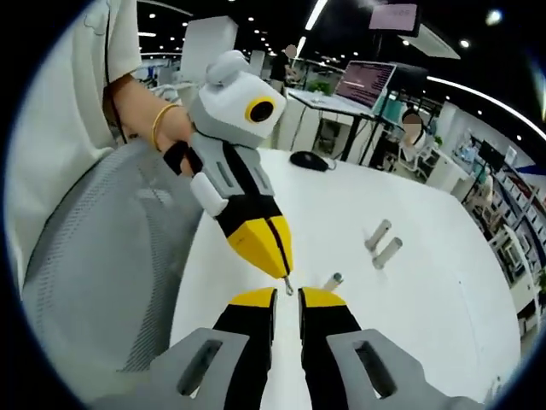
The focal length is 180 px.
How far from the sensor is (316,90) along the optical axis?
2.535 m

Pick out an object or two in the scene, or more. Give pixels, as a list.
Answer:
- tiny cotter pin (287, 284)

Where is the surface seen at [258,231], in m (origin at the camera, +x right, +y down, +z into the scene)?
(-0.016, 0.015, 0.122)

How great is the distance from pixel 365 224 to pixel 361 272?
129 millimetres

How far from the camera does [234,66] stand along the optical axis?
0.113 metres

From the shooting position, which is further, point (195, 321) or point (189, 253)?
point (189, 253)

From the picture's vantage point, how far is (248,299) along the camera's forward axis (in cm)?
8.7

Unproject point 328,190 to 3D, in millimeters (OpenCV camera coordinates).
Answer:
(114, -46, 430)

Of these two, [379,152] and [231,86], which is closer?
[231,86]

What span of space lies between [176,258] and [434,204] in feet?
2.702

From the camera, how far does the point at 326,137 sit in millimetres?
2510

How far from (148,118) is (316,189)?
1.198ft

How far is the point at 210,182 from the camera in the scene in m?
0.118

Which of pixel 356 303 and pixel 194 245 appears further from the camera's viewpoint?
pixel 194 245

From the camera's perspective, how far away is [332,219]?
13.79 inches

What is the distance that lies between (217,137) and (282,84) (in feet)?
11.631

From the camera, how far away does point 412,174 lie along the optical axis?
2.891m

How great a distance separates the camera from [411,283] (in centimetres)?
25.4
